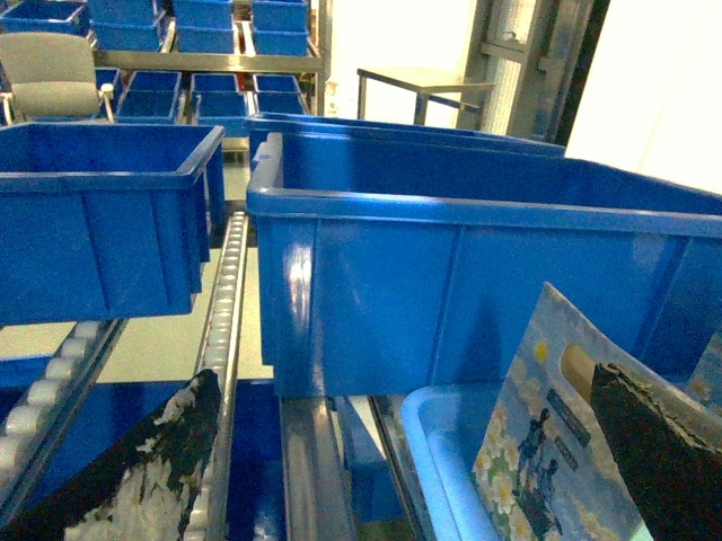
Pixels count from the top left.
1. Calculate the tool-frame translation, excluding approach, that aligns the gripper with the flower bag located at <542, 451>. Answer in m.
Shift 0.082 m to the right and 0.134 m down.
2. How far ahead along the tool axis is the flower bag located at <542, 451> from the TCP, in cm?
About 8.6 cm.
